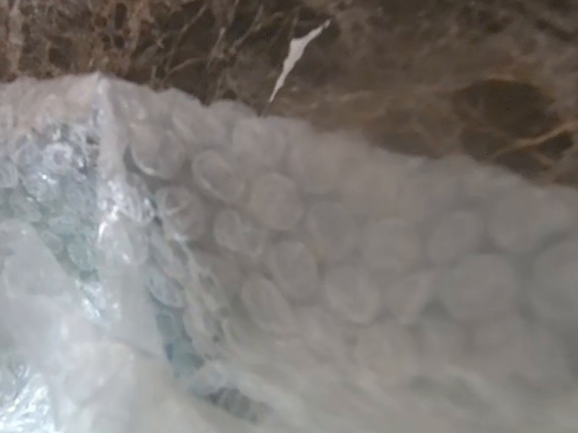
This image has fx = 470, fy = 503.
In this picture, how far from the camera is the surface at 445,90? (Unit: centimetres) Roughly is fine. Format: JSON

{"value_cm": 10}

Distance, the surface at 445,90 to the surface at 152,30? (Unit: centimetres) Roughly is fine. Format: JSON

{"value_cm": 7}

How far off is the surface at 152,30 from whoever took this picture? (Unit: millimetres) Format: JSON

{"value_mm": 109}

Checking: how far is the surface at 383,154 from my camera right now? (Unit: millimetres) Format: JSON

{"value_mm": 104}

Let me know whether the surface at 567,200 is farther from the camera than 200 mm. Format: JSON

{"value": false}

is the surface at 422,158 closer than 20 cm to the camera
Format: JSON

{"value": true}

